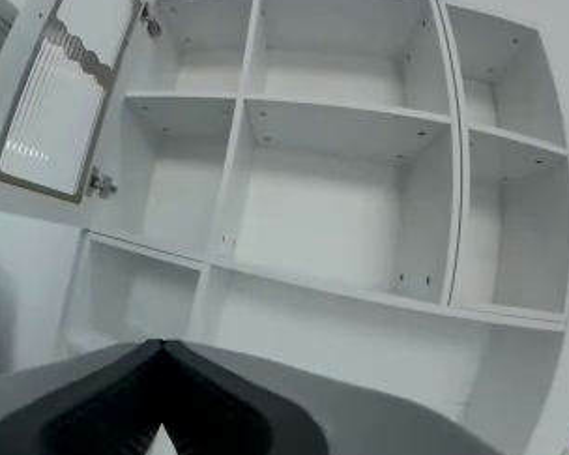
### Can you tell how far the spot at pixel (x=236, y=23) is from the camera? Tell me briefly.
It's about 26.0 in away.

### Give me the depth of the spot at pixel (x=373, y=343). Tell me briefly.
Maybe 27.5 in.

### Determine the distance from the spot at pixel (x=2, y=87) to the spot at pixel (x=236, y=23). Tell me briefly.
Around 24.4 in, point to point.

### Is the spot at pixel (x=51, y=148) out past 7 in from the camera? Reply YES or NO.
YES.

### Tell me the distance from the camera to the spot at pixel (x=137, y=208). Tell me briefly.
Approximately 26.5 in.

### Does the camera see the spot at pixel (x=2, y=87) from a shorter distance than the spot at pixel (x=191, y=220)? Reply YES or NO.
YES.

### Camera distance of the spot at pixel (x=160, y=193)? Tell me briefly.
The depth is 28.7 in.

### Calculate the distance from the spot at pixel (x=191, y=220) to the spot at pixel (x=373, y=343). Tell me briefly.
Somewhere around 21.5 in.

